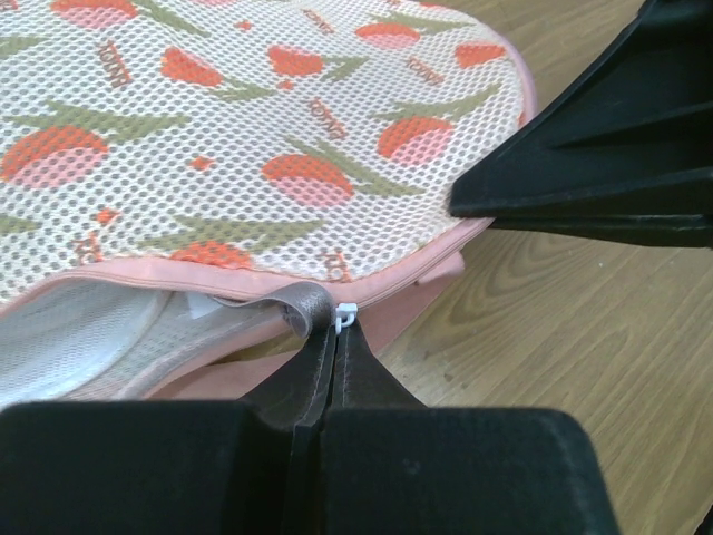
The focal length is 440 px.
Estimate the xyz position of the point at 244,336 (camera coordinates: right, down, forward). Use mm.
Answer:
(-43, 24, 162)

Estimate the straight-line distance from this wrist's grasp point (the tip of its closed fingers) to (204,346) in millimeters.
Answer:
56

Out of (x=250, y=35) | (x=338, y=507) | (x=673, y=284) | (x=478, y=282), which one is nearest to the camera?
(x=338, y=507)

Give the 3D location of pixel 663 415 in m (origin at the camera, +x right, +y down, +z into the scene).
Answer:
(0.189, 0.088, 0.268)

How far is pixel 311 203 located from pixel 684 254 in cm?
29.9

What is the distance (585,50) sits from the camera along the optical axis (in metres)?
0.33

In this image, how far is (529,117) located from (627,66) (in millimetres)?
37

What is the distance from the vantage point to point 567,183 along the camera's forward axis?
139 millimetres

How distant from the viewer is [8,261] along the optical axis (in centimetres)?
12.2

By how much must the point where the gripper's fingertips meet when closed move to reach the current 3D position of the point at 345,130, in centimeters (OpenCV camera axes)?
(0.1, -7.3, 1.7)

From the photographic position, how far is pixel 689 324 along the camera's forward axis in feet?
0.96

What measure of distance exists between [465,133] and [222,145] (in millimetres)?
89

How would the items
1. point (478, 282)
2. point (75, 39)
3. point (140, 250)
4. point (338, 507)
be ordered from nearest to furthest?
1. point (338, 507)
2. point (140, 250)
3. point (75, 39)
4. point (478, 282)

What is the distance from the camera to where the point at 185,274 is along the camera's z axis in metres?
0.13

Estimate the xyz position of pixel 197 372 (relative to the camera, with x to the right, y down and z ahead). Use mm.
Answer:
(-71, 44, 192)

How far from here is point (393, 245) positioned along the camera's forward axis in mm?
144

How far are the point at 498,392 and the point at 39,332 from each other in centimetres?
21.3

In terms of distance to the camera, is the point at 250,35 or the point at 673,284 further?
the point at 673,284

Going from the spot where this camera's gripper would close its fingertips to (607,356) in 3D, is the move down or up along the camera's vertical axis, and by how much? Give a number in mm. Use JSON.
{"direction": "down", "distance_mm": 32}

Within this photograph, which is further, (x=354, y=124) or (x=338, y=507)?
(x=354, y=124)

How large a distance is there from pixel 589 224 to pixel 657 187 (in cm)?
2.7

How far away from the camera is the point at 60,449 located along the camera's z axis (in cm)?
3.2

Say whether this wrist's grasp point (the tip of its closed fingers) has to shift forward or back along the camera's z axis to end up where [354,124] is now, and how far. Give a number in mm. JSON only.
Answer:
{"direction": "forward", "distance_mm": 20}

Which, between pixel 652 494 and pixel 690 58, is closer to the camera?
pixel 690 58

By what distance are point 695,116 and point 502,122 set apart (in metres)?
0.06

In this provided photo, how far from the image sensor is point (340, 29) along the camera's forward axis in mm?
197

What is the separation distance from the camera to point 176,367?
173mm
